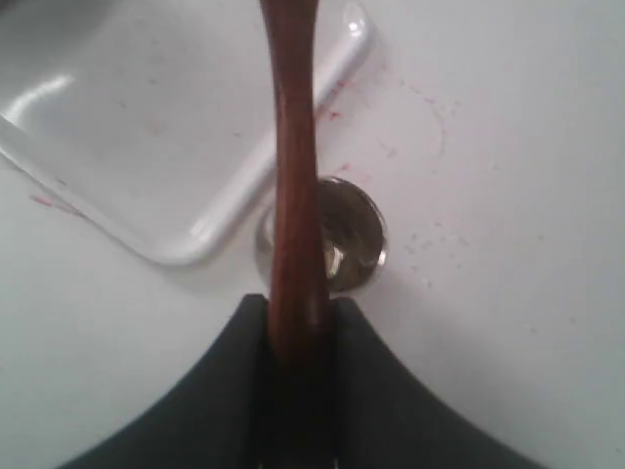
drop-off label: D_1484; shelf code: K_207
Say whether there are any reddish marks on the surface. Yes, there are some.
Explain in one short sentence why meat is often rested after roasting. Resting helps the meat keep its juices when it is cut.
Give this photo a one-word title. Gripped
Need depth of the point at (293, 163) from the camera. 10 cm
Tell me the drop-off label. D_1484
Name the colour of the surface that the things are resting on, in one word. White
